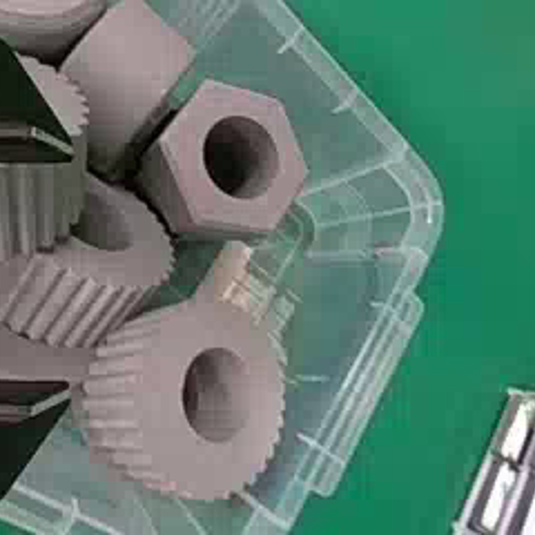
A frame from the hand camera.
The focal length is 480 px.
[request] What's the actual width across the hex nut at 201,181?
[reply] Roughly 85 millimetres
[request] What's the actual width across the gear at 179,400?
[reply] Roughly 108 millimetres
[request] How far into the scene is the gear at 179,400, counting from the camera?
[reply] Roughly 236 millimetres
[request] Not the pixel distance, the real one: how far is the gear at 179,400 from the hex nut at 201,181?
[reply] Roughly 122 millimetres
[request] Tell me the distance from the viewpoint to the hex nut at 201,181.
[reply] Roughly 277 millimetres
